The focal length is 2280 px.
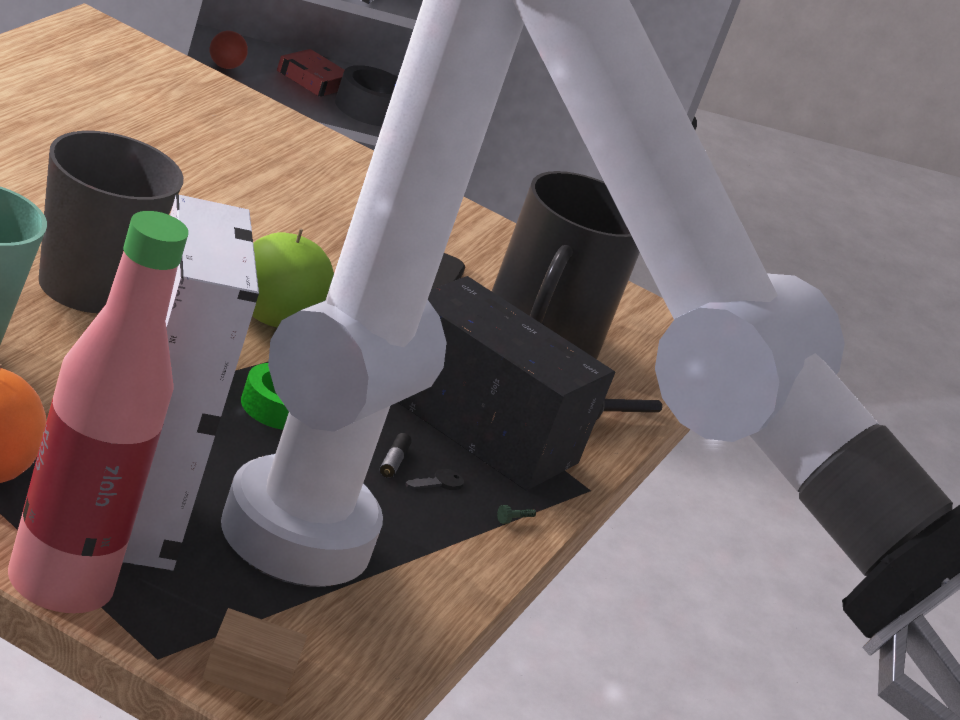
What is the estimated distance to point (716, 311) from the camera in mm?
1144

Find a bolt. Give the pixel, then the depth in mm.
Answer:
(509, 514), 1458 mm

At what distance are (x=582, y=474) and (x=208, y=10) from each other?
6.950ft

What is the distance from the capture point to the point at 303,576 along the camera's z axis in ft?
4.37

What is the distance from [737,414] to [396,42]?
8.159 feet

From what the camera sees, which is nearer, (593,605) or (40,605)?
(40,605)

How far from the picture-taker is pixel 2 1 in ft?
10.51

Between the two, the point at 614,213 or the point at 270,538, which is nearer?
the point at 270,538

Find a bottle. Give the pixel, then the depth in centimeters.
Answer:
(102, 432), 119.2 centimeters

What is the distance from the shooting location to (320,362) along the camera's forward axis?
1.28 metres

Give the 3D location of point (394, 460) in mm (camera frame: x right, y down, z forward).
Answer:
(-55, 65, 1468)

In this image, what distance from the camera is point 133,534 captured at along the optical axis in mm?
1295

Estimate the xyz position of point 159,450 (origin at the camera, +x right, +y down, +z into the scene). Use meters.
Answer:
(-0.178, 0.050, 1.267)

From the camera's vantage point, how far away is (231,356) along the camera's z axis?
1.24 meters

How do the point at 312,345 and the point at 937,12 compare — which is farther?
the point at 937,12

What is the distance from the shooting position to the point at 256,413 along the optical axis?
4.839 feet

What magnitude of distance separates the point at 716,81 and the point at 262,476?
319.7 centimetres

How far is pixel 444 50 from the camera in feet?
3.90

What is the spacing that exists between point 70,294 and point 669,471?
1.82 metres
